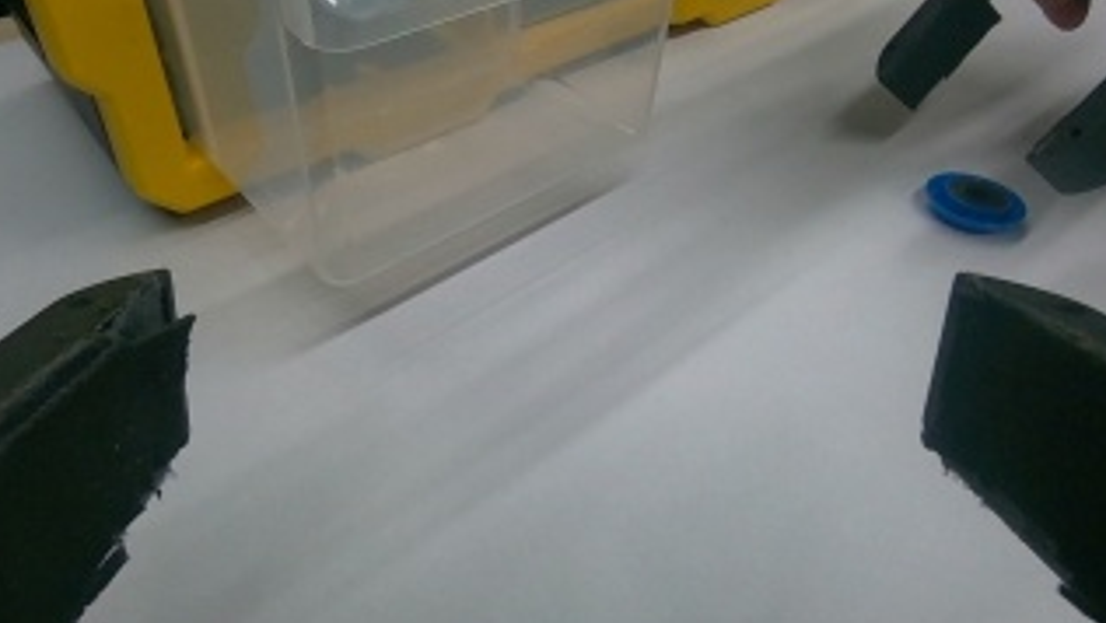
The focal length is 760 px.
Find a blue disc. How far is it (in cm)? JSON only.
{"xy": [978, 204], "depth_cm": 24.2}
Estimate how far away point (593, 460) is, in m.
0.179
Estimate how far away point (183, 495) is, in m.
0.171
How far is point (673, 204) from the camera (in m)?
0.255
